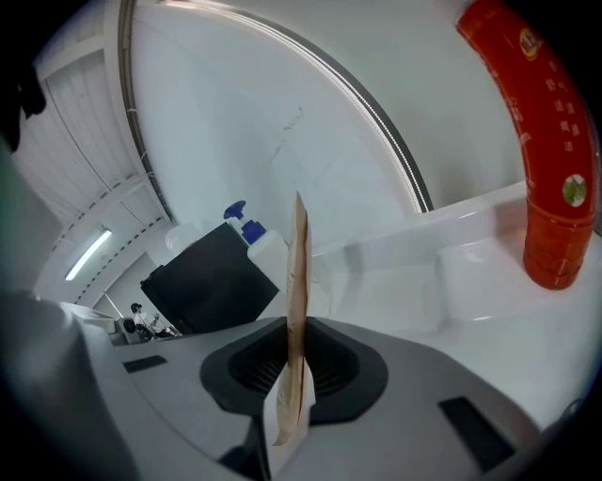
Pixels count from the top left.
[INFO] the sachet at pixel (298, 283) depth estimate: 9.4 centimeters.
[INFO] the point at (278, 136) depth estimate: 19.1 centimeters.
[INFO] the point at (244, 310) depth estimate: 49.7 centimeters.
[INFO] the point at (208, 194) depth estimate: 49.1 centimeters.
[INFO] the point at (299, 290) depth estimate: 9.4 centimeters.
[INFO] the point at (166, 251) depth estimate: 73.4 centimeters.
